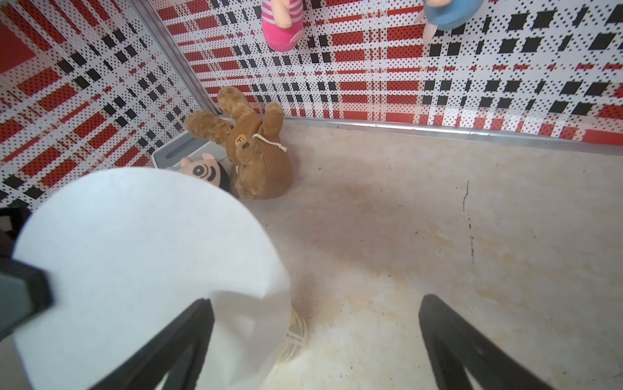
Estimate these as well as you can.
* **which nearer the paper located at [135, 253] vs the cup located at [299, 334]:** The paper
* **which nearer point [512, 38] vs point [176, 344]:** Point [176, 344]
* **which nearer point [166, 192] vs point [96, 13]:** Point [166, 192]
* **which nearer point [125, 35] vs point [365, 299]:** Point [365, 299]
